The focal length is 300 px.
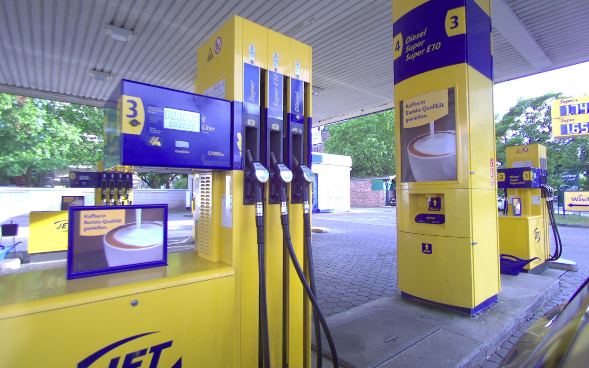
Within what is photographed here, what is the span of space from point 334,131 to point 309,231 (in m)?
31.8

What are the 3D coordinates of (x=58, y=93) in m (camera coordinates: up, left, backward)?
(2.86, 7.98, -10.48)

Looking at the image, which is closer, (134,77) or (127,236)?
(134,77)

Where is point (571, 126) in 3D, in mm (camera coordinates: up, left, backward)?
(2798, -15061, -16341)

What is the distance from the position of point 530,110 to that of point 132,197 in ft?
92.4

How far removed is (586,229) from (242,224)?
51.8 ft

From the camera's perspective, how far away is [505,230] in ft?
17.4

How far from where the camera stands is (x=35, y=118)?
2798 cm

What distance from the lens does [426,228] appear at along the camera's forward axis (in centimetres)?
1375

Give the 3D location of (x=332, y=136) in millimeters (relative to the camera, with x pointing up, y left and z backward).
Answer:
(6392, -6285, -46183)

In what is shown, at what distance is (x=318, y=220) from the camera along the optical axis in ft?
56.5

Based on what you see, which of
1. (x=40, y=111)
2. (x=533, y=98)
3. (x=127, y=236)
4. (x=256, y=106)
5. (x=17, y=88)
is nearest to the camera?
(x=256, y=106)

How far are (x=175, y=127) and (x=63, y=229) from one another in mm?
7104

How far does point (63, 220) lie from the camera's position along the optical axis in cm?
665

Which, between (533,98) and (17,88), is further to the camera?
(533,98)

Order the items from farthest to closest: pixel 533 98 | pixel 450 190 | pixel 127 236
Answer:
pixel 533 98
pixel 127 236
pixel 450 190

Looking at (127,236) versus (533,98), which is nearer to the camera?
(127,236)

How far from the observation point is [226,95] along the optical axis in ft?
4.60

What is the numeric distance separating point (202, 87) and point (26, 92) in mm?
12231

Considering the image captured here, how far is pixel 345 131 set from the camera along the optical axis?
40.4m

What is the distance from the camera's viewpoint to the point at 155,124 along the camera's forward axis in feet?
3.93

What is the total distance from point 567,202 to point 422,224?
1045cm

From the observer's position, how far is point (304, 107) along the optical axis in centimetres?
201
